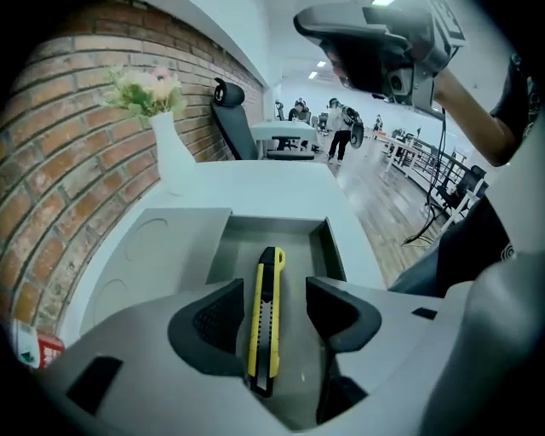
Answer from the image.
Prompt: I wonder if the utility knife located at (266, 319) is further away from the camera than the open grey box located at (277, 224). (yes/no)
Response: no

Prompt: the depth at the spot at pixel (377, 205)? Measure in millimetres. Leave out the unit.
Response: 1425

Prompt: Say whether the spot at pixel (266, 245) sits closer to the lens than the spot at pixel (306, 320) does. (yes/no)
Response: no

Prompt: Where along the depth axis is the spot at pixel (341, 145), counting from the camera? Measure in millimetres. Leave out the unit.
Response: 2347

